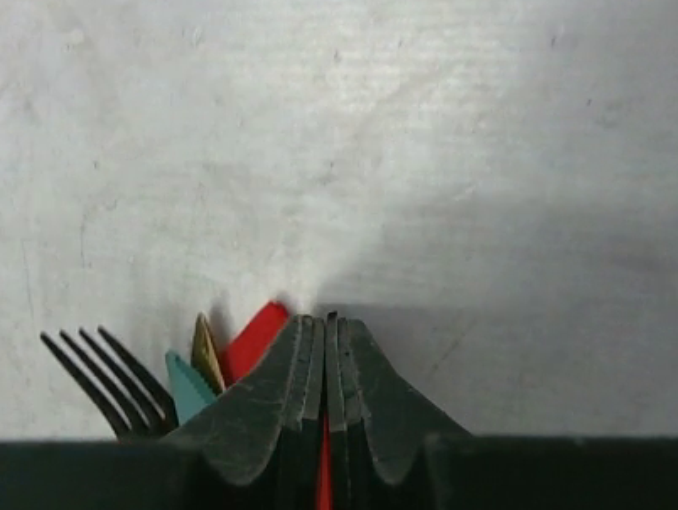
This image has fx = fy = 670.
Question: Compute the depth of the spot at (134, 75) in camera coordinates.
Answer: 0.155 m

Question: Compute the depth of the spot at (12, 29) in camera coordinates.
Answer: 0.163 m

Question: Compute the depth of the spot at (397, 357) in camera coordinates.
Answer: 0.150 m

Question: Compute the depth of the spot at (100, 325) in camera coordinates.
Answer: 0.175 m

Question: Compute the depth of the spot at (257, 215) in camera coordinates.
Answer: 0.153 m

